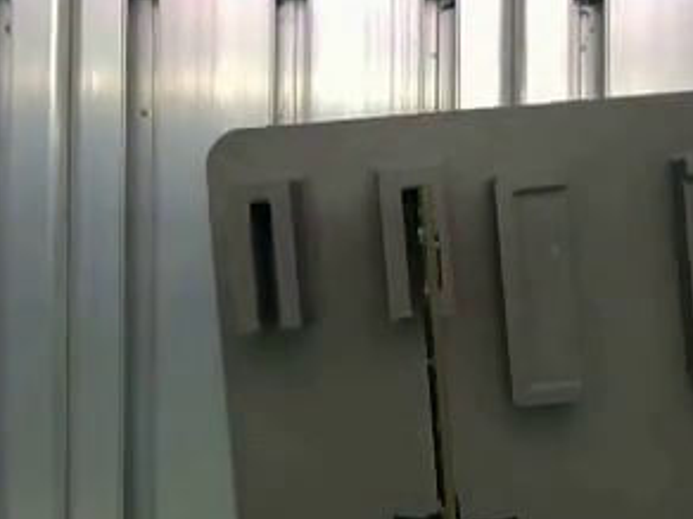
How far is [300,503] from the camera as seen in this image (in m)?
0.248

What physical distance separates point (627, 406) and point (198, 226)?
12.2 cm

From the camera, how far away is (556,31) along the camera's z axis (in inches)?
9.67

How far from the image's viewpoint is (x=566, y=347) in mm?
233

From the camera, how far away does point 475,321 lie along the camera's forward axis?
0.792 ft

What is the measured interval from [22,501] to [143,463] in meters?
0.034

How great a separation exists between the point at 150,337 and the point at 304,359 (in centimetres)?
4.4

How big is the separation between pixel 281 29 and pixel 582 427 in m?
0.132

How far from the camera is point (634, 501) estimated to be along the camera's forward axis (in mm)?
243

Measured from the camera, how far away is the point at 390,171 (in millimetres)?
237

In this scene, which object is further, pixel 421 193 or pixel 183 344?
pixel 183 344

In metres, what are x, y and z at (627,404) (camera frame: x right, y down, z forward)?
(0.073, 0.037, 0.241)

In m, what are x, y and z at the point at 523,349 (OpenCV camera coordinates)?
(0.044, 0.022, 0.234)

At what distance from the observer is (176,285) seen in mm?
255

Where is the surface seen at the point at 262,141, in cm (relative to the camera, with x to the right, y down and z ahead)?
(-2.2, -3.1, 24.4)

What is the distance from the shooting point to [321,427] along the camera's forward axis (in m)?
0.247

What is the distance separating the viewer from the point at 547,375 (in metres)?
0.234

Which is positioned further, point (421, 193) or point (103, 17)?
point (103, 17)

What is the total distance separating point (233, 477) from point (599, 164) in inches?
4.99

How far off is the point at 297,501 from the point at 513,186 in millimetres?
99
